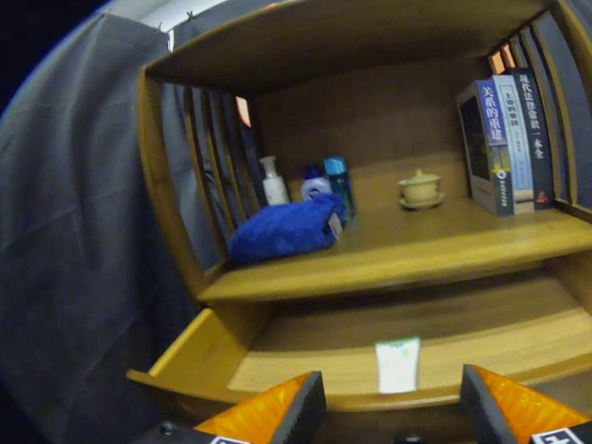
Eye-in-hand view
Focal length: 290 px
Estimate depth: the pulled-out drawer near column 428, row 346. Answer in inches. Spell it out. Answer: Thirteen inches
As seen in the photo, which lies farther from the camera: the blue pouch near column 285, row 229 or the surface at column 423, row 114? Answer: The surface at column 423, row 114
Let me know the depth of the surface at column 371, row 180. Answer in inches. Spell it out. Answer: Twenty-eight inches
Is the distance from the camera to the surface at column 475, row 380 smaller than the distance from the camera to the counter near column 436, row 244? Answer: Yes
